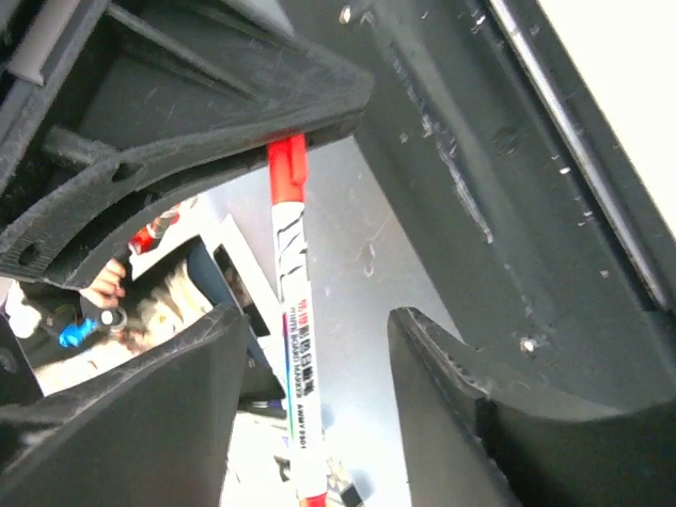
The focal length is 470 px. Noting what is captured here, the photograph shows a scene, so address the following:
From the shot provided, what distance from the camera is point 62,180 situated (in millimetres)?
130

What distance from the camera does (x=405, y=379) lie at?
0.457 feet

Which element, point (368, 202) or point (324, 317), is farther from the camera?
point (324, 317)

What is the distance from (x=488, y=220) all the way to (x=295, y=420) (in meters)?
0.19

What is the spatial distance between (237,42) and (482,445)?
13.0cm

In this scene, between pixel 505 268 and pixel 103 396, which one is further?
pixel 505 268

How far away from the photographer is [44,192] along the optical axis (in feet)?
0.41

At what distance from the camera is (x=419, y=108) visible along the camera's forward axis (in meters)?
0.29

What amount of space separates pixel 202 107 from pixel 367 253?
0.27m

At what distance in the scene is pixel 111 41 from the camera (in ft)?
0.42

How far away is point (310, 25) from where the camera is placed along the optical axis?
0.33 metres

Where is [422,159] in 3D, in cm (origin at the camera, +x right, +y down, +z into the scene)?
(5.5, -6.1, 30.4)

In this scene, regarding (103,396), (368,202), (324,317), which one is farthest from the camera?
(324,317)

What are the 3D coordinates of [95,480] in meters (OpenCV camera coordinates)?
(-0.033, 0.031, 0.062)

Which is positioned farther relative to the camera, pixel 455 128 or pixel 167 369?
pixel 455 128

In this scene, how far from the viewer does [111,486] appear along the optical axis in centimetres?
6.6

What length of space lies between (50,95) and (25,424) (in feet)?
0.33

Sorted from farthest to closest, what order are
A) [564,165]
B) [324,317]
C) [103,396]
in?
[324,317], [564,165], [103,396]

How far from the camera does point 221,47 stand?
0.14 m

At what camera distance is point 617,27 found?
0.19 m

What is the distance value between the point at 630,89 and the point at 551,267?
0.10m

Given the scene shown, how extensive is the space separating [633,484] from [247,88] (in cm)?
13.1

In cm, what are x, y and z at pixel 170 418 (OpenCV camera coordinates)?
(-3.4, 3.3, 9.2)
